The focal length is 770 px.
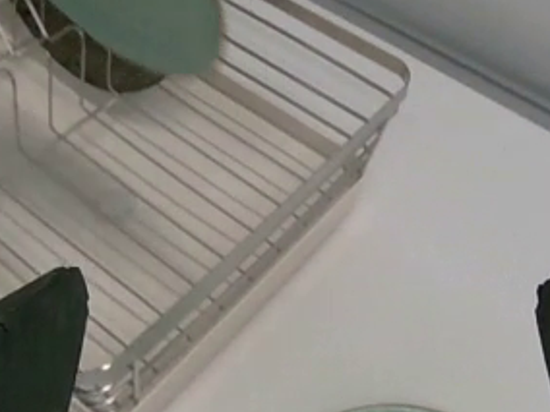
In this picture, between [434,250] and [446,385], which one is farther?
[434,250]

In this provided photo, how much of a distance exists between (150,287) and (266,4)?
34.1 centimetres

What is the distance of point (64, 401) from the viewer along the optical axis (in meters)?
0.140

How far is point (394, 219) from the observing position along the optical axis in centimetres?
60.8

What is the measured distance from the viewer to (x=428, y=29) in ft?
2.653

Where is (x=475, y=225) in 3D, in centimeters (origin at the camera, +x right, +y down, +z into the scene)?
(16.2, 1.5, 60.7)

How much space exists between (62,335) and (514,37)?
0.693m

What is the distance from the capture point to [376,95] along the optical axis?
2.264 ft

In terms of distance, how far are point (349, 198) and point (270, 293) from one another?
0.321 ft

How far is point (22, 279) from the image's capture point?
0.553 meters

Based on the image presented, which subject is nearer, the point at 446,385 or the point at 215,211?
the point at 446,385

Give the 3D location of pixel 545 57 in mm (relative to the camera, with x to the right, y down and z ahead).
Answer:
(268, -148, 733)

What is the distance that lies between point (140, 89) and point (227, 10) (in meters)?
0.171

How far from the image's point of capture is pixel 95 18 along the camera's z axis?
0.420 m

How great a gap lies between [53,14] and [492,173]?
1.271 ft

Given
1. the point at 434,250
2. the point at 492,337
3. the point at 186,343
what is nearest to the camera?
the point at 186,343

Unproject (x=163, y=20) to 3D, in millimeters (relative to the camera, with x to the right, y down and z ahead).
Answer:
(-54, -90, 370)

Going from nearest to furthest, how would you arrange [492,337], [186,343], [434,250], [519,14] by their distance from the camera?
[186,343], [492,337], [434,250], [519,14]

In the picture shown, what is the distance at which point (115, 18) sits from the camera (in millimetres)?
405

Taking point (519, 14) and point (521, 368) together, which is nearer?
point (521, 368)

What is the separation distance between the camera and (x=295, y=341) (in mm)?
541

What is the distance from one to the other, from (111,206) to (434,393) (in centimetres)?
27.8

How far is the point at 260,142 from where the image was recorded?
0.640 m
